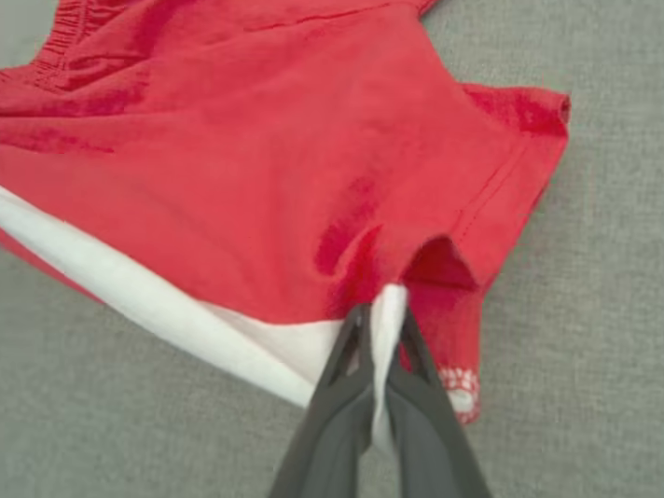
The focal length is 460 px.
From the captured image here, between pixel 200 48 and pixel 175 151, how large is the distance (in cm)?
6.7

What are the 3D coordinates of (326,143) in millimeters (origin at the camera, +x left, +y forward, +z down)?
(2, 186, -42)

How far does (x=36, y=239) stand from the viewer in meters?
0.187

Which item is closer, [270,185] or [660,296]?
[660,296]

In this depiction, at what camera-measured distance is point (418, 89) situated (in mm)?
182

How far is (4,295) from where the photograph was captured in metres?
0.234

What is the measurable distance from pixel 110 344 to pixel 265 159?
10.3 cm

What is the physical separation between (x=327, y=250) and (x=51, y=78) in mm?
205

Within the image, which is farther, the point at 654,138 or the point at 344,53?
the point at 344,53

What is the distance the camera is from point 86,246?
7.03 inches

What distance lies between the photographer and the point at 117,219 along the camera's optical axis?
196 millimetres

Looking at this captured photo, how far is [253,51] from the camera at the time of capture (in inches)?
9.22

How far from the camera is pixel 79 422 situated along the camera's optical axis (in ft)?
0.626

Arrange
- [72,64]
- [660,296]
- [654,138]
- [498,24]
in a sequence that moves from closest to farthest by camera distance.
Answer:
[660,296]
[654,138]
[498,24]
[72,64]

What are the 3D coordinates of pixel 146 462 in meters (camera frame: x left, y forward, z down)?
(0.071, 0.174, 0.081)

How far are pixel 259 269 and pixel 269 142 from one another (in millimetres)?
62

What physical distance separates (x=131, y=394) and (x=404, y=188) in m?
0.136

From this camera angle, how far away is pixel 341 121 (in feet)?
0.614

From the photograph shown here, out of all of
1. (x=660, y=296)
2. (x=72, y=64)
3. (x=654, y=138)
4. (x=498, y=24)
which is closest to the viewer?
(x=660, y=296)

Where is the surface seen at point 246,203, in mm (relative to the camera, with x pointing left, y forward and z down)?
(35, 192, -18)

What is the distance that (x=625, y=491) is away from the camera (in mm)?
122

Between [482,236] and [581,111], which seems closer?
[482,236]

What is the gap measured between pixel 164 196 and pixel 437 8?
160 millimetres
